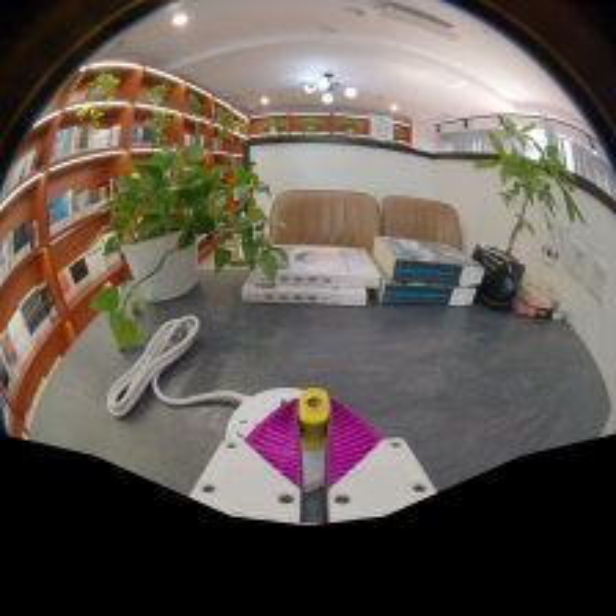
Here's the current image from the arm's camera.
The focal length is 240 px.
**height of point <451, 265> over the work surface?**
It's 0.079 metres up.

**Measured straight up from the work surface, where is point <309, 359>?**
Its height is 0.000 metres.

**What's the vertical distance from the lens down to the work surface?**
The camera is at 0.212 metres.

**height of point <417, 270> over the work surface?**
It's 0.067 metres up.

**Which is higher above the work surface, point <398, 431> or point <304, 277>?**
Point <304, 277> is higher.

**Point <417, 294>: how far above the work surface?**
It's 0.022 metres up.

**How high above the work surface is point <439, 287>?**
Its height is 0.037 metres.

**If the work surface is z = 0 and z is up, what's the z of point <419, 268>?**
It's 0.071 metres up.

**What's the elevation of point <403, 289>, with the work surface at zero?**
Its height is 0.030 metres.

